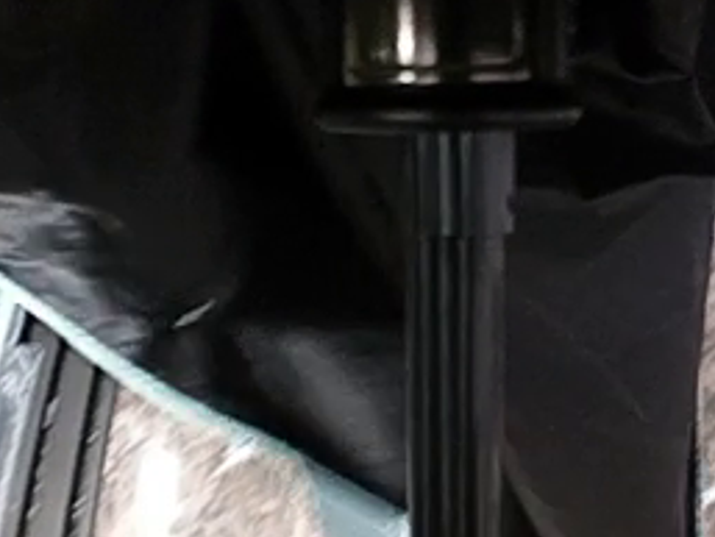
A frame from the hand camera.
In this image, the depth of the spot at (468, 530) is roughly 7.8 cm.
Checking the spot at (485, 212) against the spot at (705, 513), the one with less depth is the spot at (485, 212).
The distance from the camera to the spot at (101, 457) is 57.2 cm.
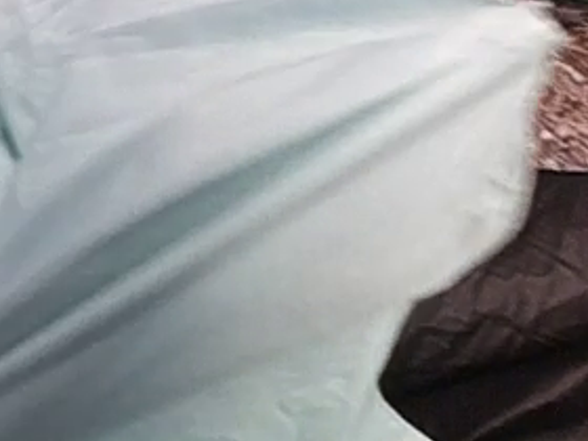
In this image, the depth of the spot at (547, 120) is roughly 29.4 cm.
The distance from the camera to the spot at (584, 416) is 21.2 cm.
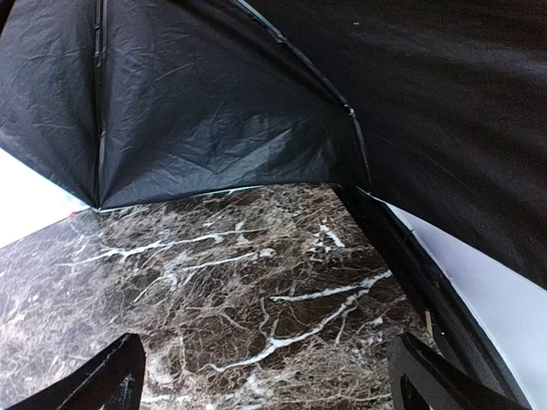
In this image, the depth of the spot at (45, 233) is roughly 43.3 cm.
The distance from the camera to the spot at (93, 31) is 25.3 cm.
